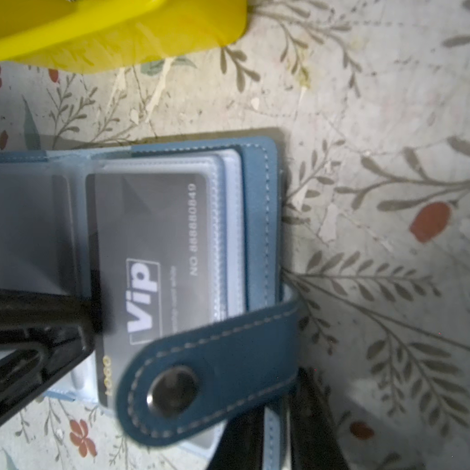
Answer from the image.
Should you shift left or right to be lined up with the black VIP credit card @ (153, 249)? left
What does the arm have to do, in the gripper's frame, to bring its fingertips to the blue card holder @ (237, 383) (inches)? 0.4 inches left / 1.1 inches up / 0.7 inches back
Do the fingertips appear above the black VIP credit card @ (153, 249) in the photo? no
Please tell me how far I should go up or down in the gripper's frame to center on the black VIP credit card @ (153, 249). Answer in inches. 1.4 inches up
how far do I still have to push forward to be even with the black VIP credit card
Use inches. 0.7 inches
